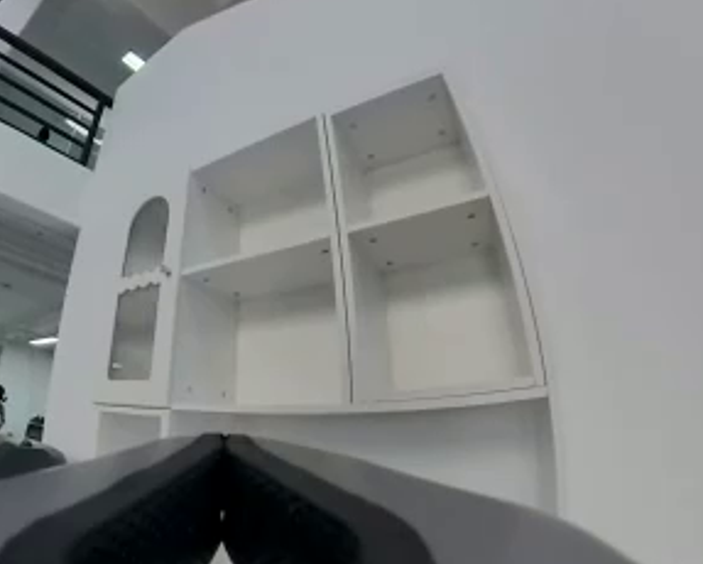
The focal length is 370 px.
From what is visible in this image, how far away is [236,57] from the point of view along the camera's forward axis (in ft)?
5.11

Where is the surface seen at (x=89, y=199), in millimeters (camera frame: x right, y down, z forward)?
(-1619, -523, 1885)

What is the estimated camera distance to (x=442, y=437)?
0.78 meters

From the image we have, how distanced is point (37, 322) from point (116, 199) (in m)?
4.29

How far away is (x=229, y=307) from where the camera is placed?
972mm

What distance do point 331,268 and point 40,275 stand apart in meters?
3.46

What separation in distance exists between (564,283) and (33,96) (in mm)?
3061

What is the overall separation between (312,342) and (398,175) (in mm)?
482

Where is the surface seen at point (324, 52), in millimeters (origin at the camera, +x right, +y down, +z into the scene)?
(-58, -861, 1271)

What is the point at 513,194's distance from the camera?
840 millimetres

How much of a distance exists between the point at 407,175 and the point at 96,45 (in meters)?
4.39

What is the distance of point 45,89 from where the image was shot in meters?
1.97

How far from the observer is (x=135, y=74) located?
222.6 centimetres

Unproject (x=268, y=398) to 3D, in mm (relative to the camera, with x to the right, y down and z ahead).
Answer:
(-200, 300, 910)

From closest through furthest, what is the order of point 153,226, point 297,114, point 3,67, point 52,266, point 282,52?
point 153,226 < point 297,114 < point 282,52 < point 3,67 < point 52,266

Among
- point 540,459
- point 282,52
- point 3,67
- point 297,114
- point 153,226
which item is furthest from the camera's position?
point 3,67

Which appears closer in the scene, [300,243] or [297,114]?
[300,243]

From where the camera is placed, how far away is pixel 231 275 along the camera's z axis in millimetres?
852

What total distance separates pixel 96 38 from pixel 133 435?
14.437 ft

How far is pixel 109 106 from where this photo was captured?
7.734 ft

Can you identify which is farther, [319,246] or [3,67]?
[3,67]

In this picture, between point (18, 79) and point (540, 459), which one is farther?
point (18, 79)

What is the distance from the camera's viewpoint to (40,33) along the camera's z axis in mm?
2485
